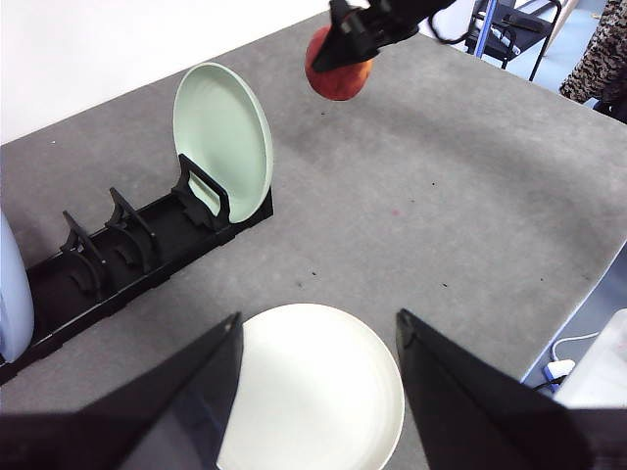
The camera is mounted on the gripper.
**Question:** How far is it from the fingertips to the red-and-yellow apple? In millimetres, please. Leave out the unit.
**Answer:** 442

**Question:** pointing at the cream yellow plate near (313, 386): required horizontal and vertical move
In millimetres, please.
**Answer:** left: 7, then down: 242

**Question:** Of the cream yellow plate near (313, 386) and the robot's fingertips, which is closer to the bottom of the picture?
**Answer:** the cream yellow plate near (313, 386)

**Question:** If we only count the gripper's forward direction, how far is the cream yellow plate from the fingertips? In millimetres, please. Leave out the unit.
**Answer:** 270

